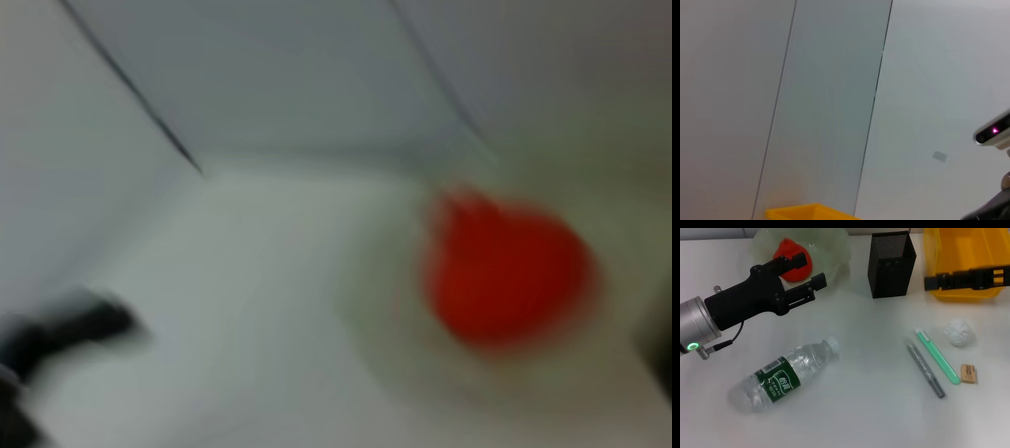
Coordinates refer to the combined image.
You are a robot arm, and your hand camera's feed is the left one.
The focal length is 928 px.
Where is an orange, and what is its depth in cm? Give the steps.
Location: (506, 272)
Endpoints: (491, 348), (527, 205)
Span in the image = √((527 - 491)² + (348 - 205)²) = 147 px
Actual span ≈ 7.5 cm
Distance from the camera = focal length × actual span / span in the image = 928 × 7.5 / 147 = 47.3 cm
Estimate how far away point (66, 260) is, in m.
0.947
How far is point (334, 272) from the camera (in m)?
0.629
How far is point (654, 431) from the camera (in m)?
0.389
